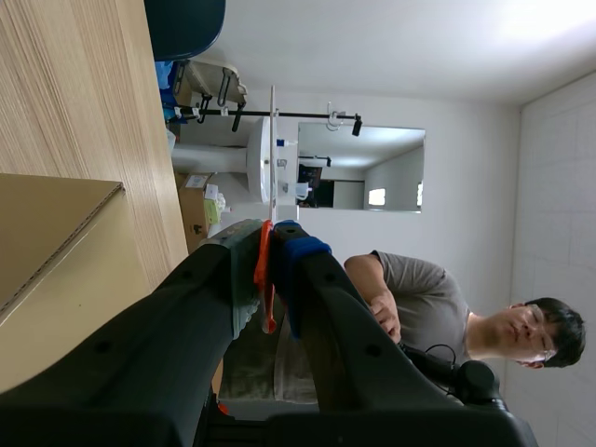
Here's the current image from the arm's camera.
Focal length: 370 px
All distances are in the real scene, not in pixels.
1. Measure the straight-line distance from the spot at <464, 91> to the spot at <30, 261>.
2.51 metres
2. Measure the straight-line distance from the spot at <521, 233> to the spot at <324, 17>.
1.84 metres
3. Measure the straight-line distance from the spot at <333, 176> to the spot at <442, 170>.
0.75 metres
